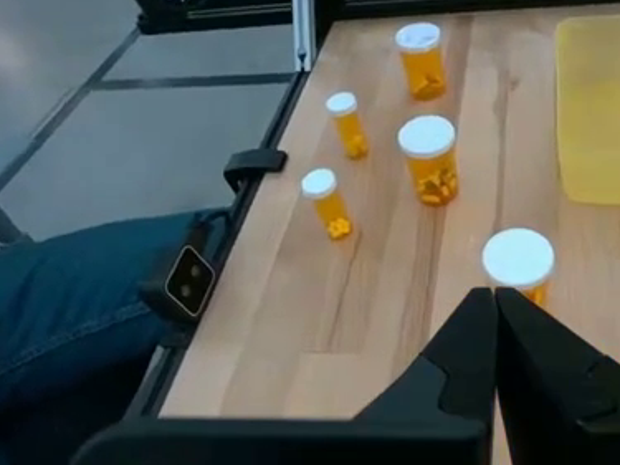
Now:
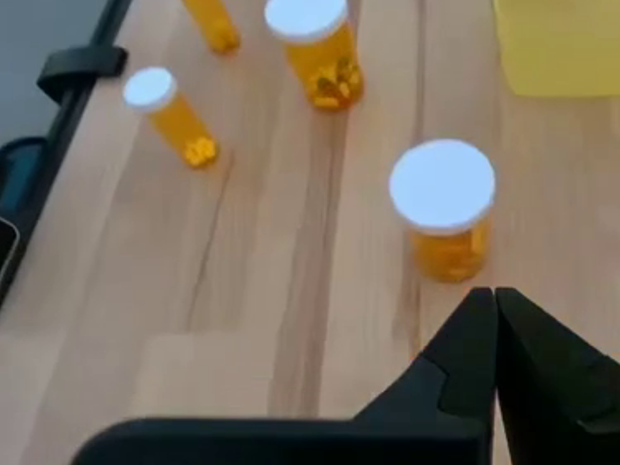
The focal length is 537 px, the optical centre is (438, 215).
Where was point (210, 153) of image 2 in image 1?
[346, 229]
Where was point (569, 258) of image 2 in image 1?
[606, 321]
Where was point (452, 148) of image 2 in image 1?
[524, 234]
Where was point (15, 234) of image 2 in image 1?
[212, 276]
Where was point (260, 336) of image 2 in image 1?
[378, 359]
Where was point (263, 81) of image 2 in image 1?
[384, 181]
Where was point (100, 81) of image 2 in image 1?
[267, 174]
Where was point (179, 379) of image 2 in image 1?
[320, 385]
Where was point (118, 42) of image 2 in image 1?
[280, 147]
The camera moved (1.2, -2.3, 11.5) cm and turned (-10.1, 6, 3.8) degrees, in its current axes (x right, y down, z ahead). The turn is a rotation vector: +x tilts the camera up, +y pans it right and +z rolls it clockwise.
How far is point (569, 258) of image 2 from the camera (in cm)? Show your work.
Match in image 1: (606, 321)
Lens distortion: small
With the camera's turn undone = (606, 321) rotated by (10.1, -6, -3.8) degrees = (547, 214)
Disparity in y = 214 − 258 = -44 px
Pixels from centre = 214 − 215 = -1 px
Depth = (focal length × move down − pixels from centre × move ahead) ÷ disparity = (537 × (-2.3) − (-1) × 11.5) ÷ (-44) = (-1235.1 − (-11.5)) ÷ (-44) = -1223.6 ÷ (-44) = 27.8 cm
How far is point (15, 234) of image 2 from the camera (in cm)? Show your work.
Match in image 1: (212, 276)
Lens distortion: too large to triangulate
Depth ≈ 29.8 cm
